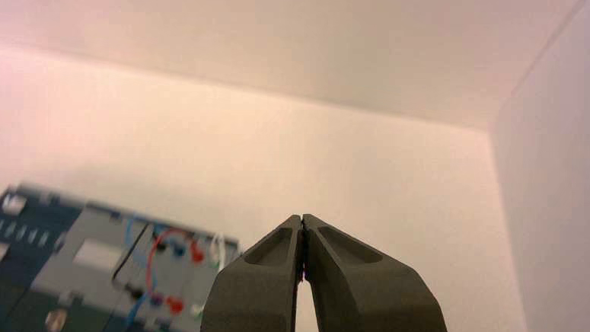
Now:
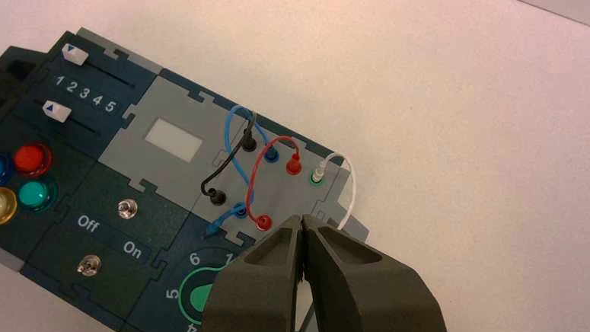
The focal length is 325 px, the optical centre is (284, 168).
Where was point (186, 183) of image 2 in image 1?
[110, 288]
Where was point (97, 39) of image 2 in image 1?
[36, 186]
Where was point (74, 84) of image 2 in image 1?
[12, 227]
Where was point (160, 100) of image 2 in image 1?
[87, 224]
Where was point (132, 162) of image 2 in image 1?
[61, 280]
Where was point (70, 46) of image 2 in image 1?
[11, 195]
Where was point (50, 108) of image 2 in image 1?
out of view
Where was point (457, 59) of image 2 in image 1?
[329, 153]
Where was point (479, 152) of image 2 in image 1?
[360, 217]
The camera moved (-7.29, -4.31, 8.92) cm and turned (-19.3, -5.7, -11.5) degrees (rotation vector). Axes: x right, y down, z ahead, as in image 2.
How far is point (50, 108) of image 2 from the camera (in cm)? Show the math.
In image 1: out of view, so can't triangulate
Depth by eye ≈ 28.7 cm
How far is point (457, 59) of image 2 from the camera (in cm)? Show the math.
In image 1: (329, 153)
Lens distortion: small
Without the rotation = (329, 153) rotated by (19.3, 5.7, 11.5) degrees = (381, 50)
Disparity in x = 381 - 457 = -76 px
Pixels from centre = 381 - 284 = 97 px
Depth = (focal length × move right - pixels from centre × move ahead) / disparity = (325 × (-7.29) - 97 × 8.92) / (-76) = (-2369.25 - 865.24) / (-76) = -3234.49 / (-76) = 42.6 cm
